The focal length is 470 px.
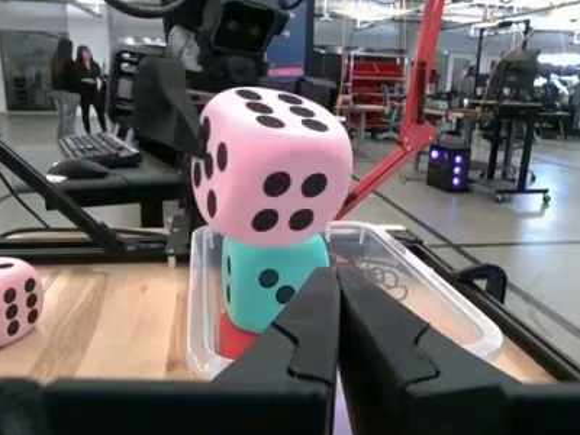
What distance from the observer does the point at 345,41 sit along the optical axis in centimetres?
545.4

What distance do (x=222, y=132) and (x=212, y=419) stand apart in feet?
0.81

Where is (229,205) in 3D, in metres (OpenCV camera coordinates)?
(-0.035, -0.007, 0.275)

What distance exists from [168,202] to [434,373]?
41.58 inches

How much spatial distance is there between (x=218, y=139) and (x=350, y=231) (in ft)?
0.81

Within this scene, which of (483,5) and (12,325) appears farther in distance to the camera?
(483,5)

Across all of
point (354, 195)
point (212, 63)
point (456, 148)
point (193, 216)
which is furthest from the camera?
point (456, 148)

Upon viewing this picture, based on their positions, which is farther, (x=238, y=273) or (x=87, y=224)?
(x=87, y=224)

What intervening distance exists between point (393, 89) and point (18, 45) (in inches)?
170.55

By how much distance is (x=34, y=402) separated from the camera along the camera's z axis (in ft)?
0.12

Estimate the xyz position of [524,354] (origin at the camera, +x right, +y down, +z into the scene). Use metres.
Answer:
(0.266, 0.155, 0.537)

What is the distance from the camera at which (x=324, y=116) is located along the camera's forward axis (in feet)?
0.98

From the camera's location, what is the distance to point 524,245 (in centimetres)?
338.5

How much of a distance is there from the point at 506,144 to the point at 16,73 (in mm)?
5329

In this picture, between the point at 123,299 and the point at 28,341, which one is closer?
the point at 28,341

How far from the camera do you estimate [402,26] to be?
18.489ft

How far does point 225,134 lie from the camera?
0.891ft

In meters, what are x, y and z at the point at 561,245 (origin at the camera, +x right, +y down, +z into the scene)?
(1.968, 0.203, 3.405)

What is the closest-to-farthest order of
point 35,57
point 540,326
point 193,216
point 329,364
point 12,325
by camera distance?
1. point 329,364
2. point 12,325
3. point 193,216
4. point 540,326
5. point 35,57

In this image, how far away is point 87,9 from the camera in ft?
17.31

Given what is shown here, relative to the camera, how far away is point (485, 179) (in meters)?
4.89

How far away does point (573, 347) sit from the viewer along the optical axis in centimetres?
213.1

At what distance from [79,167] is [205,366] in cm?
88.3
